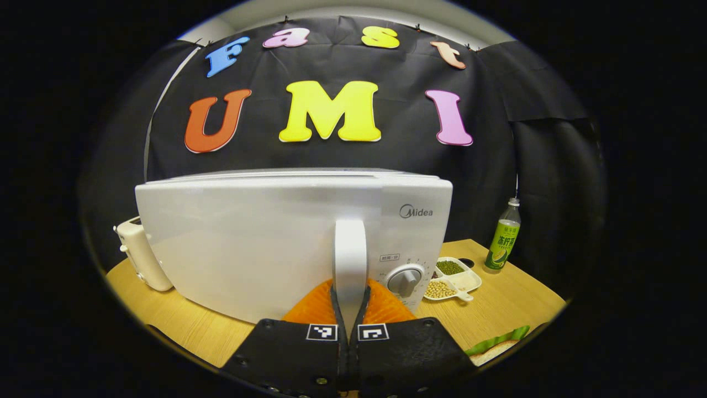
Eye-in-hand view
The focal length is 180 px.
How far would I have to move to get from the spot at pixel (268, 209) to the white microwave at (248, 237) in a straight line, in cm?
3.5 cm

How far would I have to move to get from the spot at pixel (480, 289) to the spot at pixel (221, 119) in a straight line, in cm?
93.8 cm

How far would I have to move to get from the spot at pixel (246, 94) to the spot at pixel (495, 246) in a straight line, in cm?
92.1 cm

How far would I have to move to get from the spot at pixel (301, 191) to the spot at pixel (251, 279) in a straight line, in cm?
11.1 cm

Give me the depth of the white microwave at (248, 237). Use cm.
12.4 cm

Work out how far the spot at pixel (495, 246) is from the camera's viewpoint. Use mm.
293 mm

